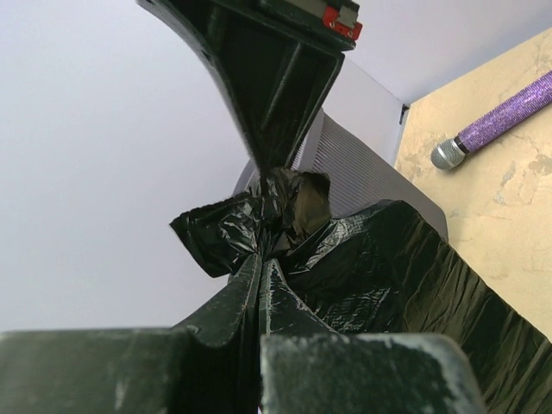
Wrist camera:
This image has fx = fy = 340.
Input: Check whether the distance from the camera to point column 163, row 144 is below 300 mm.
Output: Nope
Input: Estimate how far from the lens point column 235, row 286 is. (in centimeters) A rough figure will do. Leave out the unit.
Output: 11
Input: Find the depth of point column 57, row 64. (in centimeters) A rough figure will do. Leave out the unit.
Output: 53
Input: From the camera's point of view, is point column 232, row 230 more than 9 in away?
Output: Nope
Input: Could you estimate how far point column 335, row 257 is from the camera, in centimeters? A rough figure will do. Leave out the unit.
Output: 14
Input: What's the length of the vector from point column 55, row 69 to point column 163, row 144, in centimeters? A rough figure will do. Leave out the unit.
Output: 20
